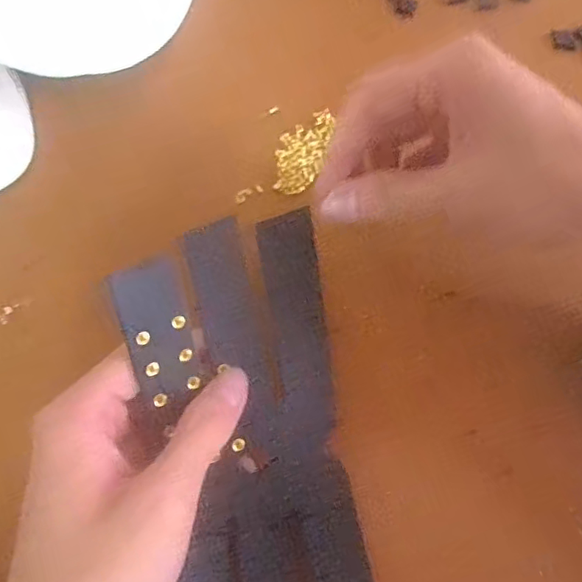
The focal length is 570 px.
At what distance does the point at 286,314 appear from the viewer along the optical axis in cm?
25.2

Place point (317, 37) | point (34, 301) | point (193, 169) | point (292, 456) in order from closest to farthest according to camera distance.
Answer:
1. point (292, 456)
2. point (34, 301)
3. point (193, 169)
4. point (317, 37)

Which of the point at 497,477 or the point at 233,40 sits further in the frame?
the point at 233,40

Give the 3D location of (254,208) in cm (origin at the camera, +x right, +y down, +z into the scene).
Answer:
(-1.9, -4.2, 30.3)

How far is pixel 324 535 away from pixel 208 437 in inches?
2.76

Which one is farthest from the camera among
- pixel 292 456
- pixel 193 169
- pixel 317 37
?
pixel 317 37

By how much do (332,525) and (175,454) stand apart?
79mm

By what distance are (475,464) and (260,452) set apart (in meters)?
0.098

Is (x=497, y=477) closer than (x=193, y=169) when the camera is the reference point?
Yes

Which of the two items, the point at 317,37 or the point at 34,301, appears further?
the point at 317,37

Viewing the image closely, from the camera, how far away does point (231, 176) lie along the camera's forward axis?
31.9cm

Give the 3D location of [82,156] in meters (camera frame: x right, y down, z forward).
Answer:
(-0.118, -0.075, 0.331)

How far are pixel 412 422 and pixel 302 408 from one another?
0.052 meters

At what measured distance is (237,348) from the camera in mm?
239

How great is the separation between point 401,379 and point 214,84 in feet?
0.707

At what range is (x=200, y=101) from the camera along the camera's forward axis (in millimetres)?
350

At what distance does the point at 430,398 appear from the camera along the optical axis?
253 millimetres

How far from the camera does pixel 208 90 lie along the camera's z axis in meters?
0.354

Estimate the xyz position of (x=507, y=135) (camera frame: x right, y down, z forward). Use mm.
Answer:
(80, -57, 214)

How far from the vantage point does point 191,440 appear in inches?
7.85

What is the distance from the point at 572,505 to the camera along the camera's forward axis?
243mm

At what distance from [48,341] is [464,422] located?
200 millimetres

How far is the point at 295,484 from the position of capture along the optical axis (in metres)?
0.232
